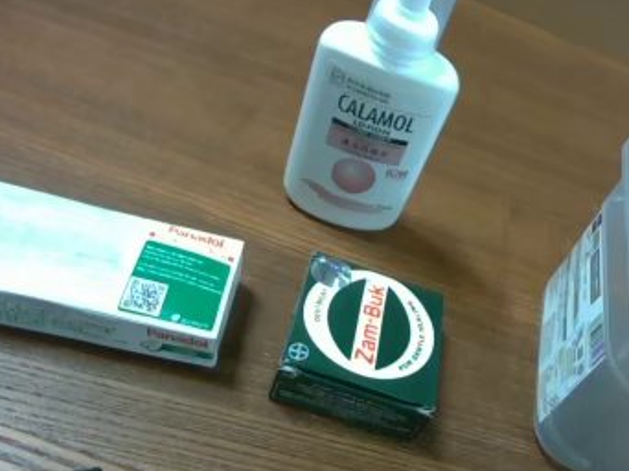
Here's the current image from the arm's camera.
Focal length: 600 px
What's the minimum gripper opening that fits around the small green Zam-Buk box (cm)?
6.0 cm.
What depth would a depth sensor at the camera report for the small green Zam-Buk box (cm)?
23.2 cm.
